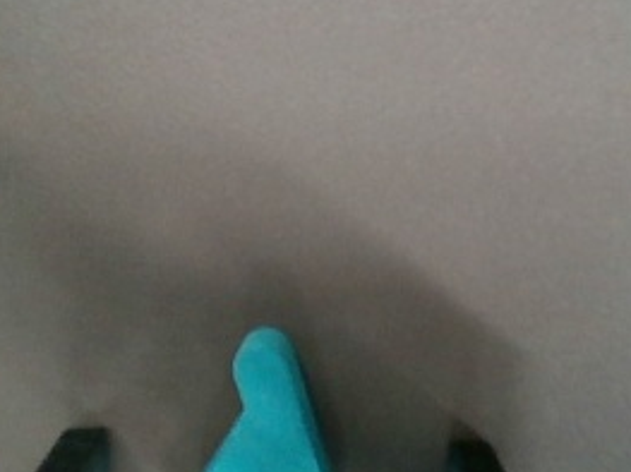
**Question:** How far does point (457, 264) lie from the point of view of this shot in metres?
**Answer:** 0.146 m

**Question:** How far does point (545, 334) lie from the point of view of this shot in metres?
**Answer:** 0.148 m

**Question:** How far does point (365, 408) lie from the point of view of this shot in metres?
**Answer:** 0.153 m

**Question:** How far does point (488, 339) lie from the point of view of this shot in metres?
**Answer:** 0.149 m

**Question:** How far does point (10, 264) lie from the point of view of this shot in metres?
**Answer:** 0.151 m

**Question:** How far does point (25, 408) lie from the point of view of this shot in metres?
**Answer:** 0.158 m

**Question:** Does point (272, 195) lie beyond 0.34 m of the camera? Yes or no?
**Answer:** No

